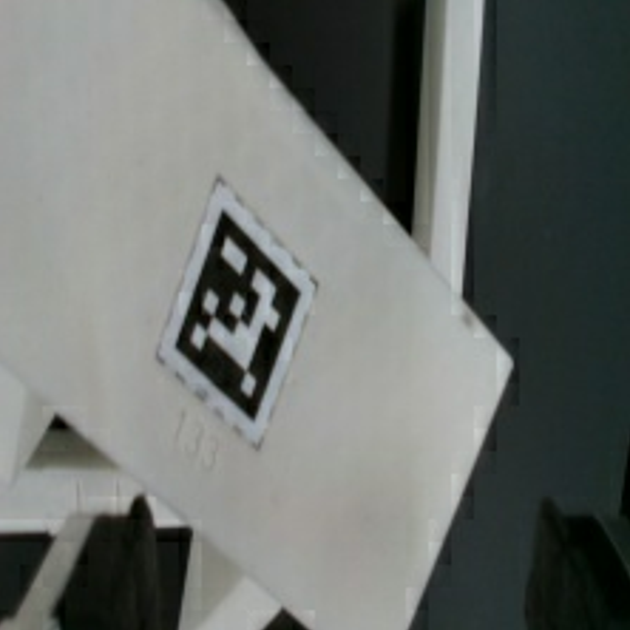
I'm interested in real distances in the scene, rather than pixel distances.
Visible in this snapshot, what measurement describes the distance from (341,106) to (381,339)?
17.1cm

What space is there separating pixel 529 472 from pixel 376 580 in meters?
0.24

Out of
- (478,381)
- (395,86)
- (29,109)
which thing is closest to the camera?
(29,109)

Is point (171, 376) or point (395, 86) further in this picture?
point (395, 86)

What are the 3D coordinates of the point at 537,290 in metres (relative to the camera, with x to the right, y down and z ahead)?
(0.147, -0.009, 0.295)

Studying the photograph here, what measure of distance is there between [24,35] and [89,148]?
0.62 inches

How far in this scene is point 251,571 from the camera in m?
0.10

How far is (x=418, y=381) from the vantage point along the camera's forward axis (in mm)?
106

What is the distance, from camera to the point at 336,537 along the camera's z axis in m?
0.11

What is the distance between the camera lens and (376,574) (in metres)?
0.11

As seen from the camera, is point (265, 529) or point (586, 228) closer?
point (265, 529)

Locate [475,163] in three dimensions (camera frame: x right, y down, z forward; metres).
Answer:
(0.099, -0.053, 0.276)

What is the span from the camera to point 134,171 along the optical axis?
0.09m

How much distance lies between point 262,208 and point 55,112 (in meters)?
0.04

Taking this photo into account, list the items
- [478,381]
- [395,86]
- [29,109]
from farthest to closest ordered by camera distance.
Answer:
[395,86], [478,381], [29,109]

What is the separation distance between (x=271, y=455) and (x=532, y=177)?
0.24 metres

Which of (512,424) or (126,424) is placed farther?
(512,424)

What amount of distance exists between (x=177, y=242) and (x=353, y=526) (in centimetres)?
5.5

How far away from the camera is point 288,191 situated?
95mm

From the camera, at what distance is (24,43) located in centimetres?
8.4

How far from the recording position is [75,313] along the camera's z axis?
0.300 feet

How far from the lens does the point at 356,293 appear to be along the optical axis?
0.329 feet

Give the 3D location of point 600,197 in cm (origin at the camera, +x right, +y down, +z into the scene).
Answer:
(18.7, -4.3, 29.3)
